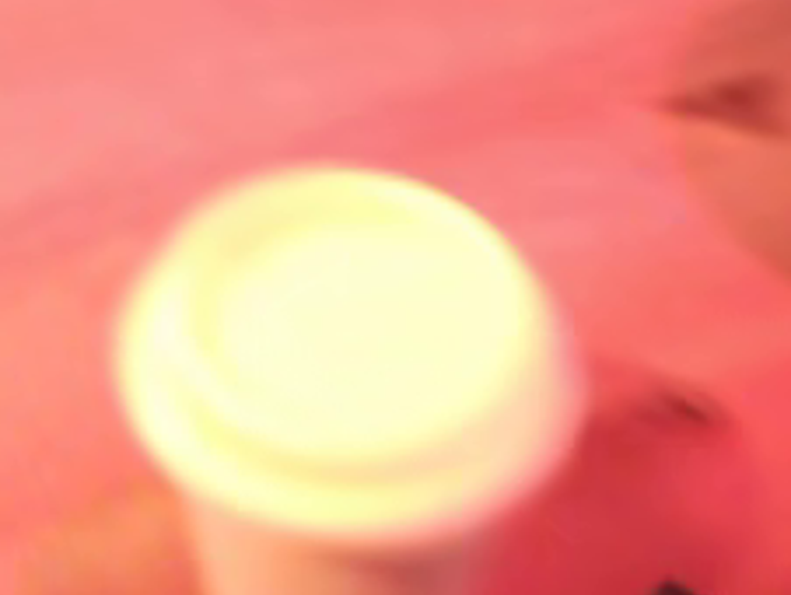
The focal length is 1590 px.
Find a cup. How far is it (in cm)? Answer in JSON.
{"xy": [344, 358], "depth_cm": 12.6}
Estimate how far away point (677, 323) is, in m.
0.186
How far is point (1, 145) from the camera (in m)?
0.211
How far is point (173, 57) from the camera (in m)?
0.224
